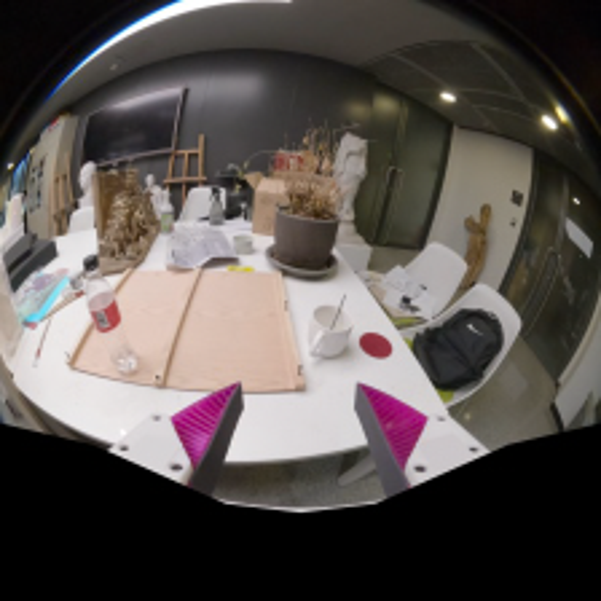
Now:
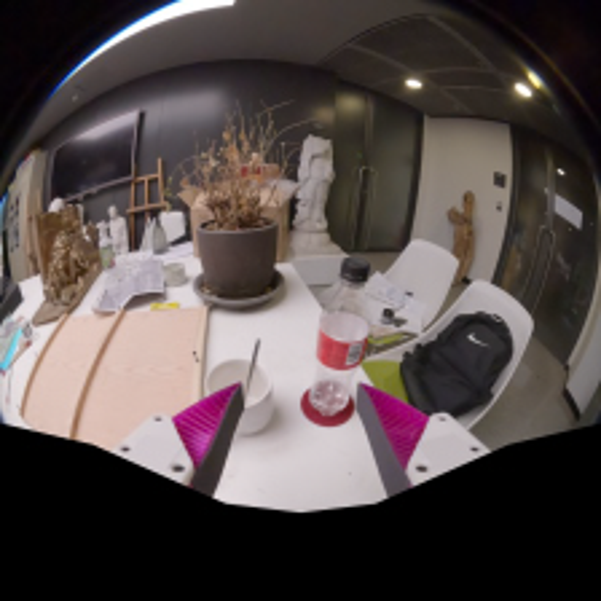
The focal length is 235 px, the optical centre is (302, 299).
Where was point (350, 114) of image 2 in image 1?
[384, 115]
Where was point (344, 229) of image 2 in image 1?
[368, 222]
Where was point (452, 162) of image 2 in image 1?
[474, 174]
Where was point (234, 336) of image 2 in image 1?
[306, 296]
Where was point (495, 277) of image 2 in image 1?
[501, 287]
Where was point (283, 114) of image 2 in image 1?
[322, 107]
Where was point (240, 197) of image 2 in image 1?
[316, 193]
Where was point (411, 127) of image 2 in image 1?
[440, 135]
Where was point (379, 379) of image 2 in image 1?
hidden
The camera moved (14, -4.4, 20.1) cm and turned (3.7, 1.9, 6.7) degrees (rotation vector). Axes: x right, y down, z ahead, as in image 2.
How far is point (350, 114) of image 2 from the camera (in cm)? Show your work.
Same point in image 1: (384, 115)
Lens distortion: too large to triangulate
Depth by eye ≈ 238.7 cm
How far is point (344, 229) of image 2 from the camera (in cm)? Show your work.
Same point in image 1: (368, 222)
Lens distortion: small
With the camera's turn undone = (368, 222) rotated by (-3.7, -1.9, -6.7) degrees = (350, 233)
Shift in x = 350 - 344 = 6 px, too small to triangulate
Depth by eye ≈ 328.6 cm
